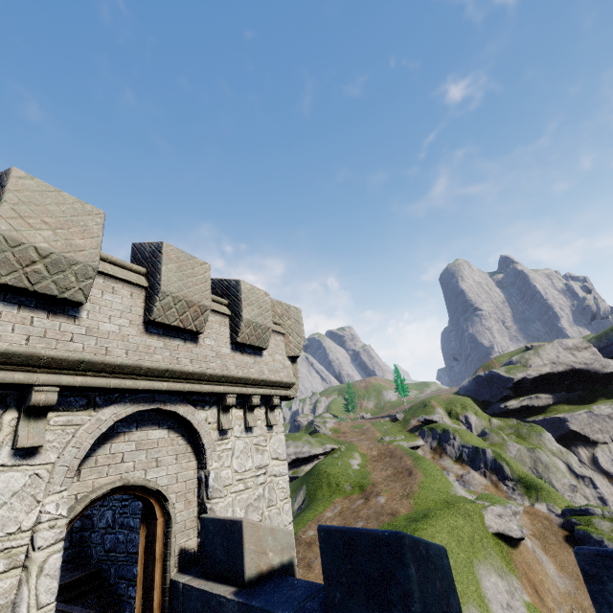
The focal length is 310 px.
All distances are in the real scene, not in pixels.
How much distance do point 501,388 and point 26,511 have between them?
7272 cm

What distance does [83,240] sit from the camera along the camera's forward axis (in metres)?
5.17

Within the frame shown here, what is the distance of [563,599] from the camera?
79.5 feet

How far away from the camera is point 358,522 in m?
30.4

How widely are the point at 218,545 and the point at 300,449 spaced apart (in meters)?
50.3

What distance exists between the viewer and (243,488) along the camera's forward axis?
25.8ft

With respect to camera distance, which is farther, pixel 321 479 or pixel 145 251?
pixel 321 479

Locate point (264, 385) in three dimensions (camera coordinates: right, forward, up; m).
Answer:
(-1.25, 9.19, -2.37)

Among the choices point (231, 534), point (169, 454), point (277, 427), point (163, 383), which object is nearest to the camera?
point (231, 534)

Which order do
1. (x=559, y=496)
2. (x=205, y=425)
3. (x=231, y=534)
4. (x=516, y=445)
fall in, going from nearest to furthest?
1. (x=231, y=534)
2. (x=205, y=425)
3. (x=559, y=496)
4. (x=516, y=445)

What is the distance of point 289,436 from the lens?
57.2 metres

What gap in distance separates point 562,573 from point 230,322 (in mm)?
37334

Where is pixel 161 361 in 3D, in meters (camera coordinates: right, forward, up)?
(-3.01, 6.35, -1.14)

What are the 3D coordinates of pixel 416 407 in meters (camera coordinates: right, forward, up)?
(24.31, 67.94, -22.40)

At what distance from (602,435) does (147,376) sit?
74584 mm

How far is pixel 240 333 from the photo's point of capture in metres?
8.27

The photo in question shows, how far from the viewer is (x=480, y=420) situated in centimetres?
5853

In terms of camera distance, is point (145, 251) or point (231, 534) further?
point (145, 251)

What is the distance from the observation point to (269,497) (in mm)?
8555

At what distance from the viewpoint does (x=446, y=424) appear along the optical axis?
53.7 meters

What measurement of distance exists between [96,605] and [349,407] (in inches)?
2923

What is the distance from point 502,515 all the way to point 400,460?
16662mm
